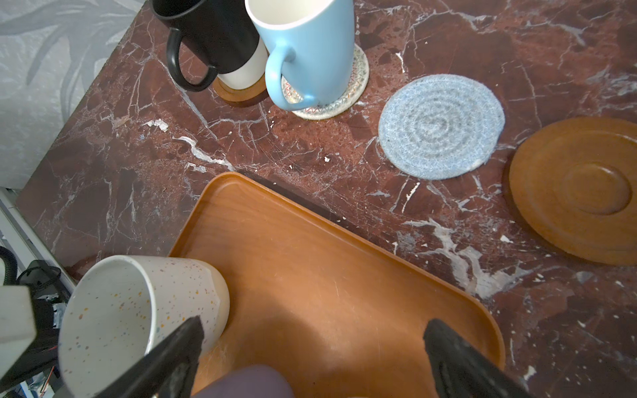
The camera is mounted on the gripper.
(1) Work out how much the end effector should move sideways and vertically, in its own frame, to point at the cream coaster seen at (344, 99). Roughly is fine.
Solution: 2 inches right, 3 inches up
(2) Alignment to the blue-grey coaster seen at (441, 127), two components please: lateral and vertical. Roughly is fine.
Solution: 5 inches right, 2 inches up
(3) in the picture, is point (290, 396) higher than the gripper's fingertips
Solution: no
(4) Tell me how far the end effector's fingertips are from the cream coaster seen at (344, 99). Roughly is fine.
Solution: 9 inches
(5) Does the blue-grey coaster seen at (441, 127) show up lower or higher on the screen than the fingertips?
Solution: higher
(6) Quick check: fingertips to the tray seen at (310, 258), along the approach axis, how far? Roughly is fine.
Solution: 4 inches
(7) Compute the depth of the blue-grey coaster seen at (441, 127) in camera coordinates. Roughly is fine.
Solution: 8 inches
